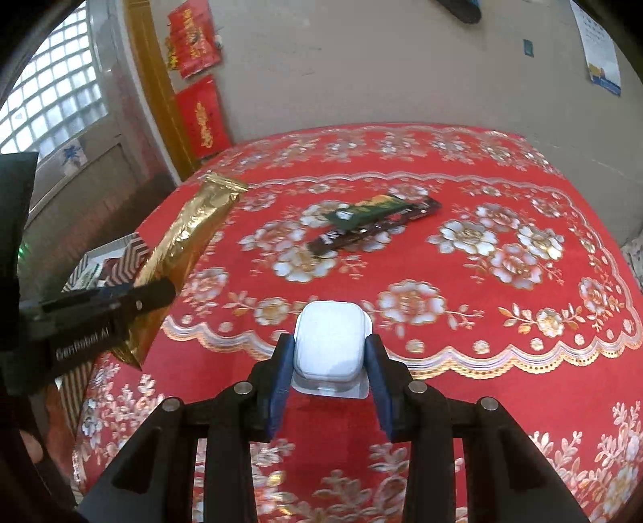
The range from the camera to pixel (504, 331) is 146 mm.
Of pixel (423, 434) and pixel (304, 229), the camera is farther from pixel (304, 229).
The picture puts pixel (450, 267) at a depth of 195 mm.
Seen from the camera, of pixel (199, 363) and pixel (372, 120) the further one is pixel (372, 120).
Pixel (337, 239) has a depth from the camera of 230 mm.
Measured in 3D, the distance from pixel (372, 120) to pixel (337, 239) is 480 mm.
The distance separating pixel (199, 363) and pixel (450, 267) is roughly 227 mm.
